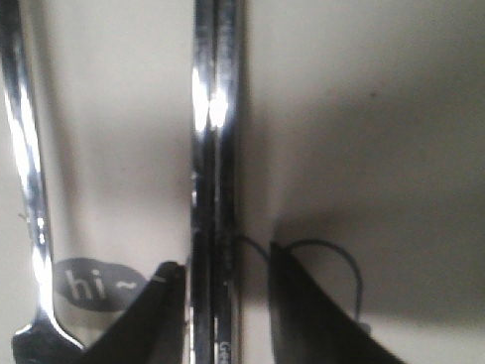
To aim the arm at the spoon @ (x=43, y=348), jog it 51 millimetres left and 23 millimetres down.
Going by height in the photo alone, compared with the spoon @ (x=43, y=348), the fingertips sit higher.
